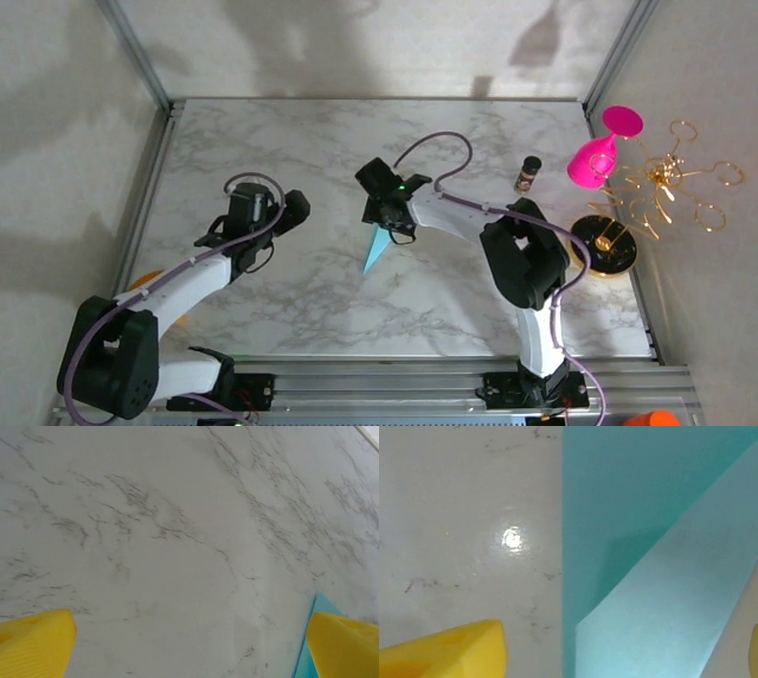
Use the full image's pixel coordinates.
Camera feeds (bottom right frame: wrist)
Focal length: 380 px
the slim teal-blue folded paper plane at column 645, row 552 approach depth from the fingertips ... 3.8 cm.
